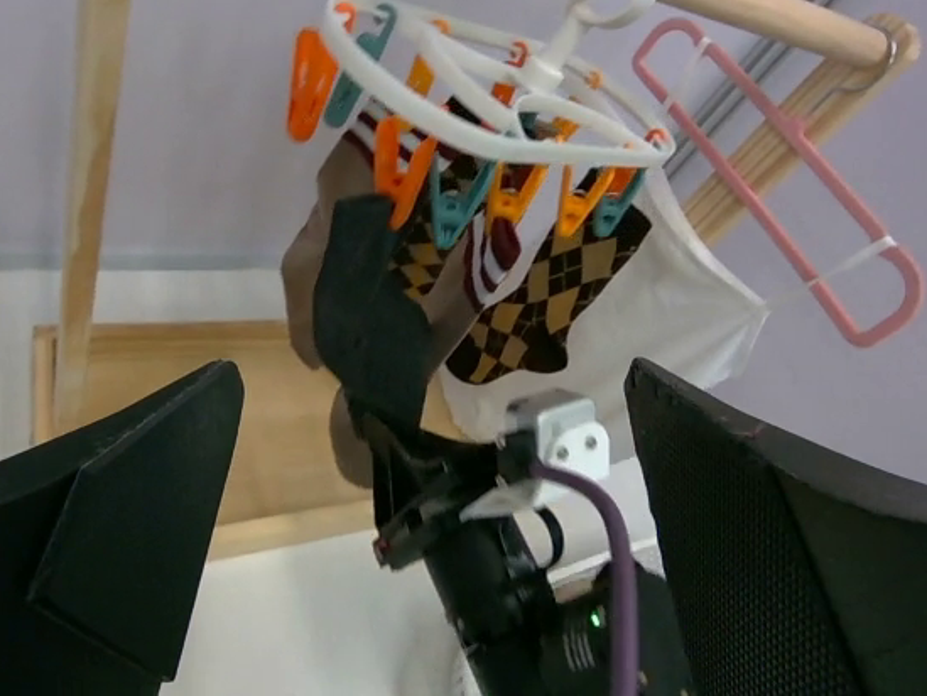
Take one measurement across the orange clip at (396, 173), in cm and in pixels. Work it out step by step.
Real span: about 2.6 cm
Edge pixels: (374, 164), (421, 183)
Span in the image = sqrt((421 - 374)^2 + (183 - 164)^2) = 51 px
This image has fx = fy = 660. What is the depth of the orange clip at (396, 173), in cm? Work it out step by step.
Depth = focal length * real span / span in the image = 660 * 2.6 / 51 = 33.6 cm
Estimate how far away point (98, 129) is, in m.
0.315
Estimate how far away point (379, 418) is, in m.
0.407
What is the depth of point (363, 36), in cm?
35.3
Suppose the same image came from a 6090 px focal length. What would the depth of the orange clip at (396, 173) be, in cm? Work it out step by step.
Depth = focal length * real span / span in the image = 6090 * 2.6 / 51 = 310.5 cm
